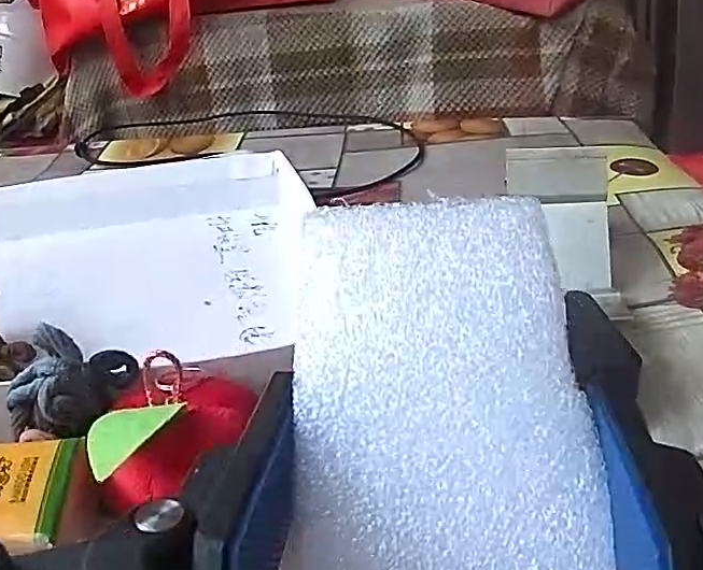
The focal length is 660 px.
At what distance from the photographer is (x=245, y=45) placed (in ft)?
2.450

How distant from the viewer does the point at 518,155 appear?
1.116 ft

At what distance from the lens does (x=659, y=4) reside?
0.690m

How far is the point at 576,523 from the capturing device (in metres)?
0.100

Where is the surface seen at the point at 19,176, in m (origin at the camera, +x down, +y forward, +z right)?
(-0.102, 0.623, -0.348)

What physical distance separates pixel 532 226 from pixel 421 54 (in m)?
0.637

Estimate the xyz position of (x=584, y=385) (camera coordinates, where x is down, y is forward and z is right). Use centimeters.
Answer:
(1.9, 11.2, 4.1)

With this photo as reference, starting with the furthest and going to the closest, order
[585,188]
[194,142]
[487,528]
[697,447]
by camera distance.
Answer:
[194,142] → [585,188] → [697,447] → [487,528]

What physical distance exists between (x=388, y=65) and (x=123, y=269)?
44.6 centimetres

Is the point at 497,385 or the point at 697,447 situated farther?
the point at 697,447

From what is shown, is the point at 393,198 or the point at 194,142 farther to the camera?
the point at 194,142

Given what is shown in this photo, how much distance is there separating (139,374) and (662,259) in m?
0.298

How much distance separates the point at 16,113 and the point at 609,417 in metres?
0.957

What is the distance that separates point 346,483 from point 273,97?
2.346 ft

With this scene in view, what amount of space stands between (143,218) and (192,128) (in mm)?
373

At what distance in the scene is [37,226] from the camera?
0.450 meters

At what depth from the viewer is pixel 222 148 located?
0.627m

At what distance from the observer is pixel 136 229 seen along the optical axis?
0.453m

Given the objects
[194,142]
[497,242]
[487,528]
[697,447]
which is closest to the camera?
[487,528]

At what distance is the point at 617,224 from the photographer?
413 mm

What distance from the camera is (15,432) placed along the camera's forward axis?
22.7 cm

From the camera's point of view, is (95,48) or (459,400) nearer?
(459,400)

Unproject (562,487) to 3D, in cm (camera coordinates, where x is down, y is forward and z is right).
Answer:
(3.4, 10.3, 3.4)
